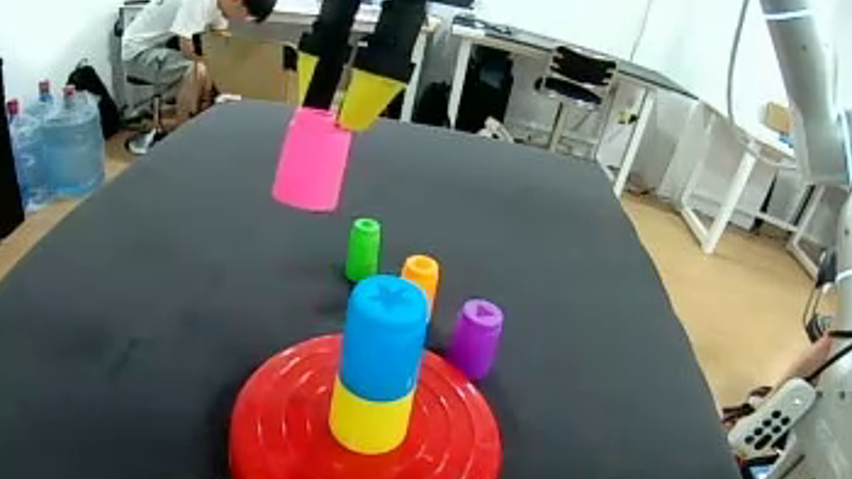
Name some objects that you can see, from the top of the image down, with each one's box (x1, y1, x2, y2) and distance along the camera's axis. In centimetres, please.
black office chair: [536, 46, 616, 151]; 220.2 cm
green cup: [343, 216, 380, 282]; 43.9 cm
orange cup: [402, 255, 441, 311]; 39.9 cm
purple cup: [448, 299, 504, 382]; 36.9 cm

